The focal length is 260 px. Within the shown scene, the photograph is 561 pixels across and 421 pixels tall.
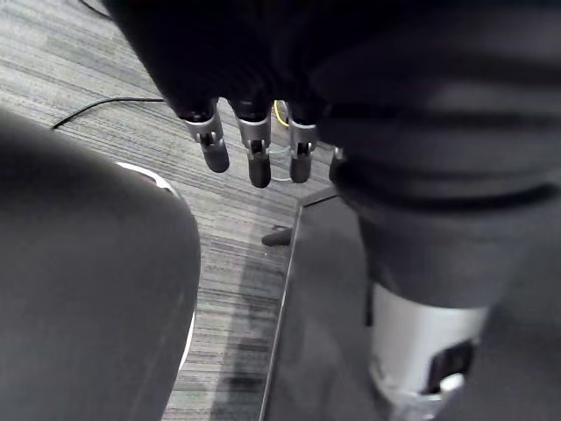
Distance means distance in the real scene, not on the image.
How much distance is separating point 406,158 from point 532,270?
0.500ft

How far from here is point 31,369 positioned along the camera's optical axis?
84mm

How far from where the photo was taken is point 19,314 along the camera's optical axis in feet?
0.27

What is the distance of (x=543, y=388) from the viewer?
0.427 feet

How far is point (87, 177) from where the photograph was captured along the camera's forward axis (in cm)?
11.1

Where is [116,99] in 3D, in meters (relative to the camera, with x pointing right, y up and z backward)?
(-0.328, 0.228, -0.505)

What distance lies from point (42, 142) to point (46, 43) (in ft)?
1.88

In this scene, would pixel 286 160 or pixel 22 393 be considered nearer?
pixel 22 393

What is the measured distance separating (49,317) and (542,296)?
221 mm

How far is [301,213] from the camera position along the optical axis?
18.30 inches

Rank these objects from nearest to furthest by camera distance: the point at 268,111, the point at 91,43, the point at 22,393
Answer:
the point at 22,393, the point at 268,111, the point at 91,43

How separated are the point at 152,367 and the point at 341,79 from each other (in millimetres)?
156

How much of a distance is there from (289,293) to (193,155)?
0.35 m

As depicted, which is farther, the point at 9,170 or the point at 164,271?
the point at 164,271

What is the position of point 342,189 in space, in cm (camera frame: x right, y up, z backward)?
(1.6, 0.9, -8.0)

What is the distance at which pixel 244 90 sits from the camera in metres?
0.07

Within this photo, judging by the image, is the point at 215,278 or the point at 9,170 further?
the point at 215,278

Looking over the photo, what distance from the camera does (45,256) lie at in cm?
9.0

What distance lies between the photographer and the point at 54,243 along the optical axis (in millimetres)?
94

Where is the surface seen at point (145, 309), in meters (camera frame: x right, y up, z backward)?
(-0.070, -0.044, -0.131)

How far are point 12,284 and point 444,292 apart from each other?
125mm

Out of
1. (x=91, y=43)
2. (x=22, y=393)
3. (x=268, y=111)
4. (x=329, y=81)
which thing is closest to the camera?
(x=329, y=81)

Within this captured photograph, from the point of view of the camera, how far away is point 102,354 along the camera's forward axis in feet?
0.35
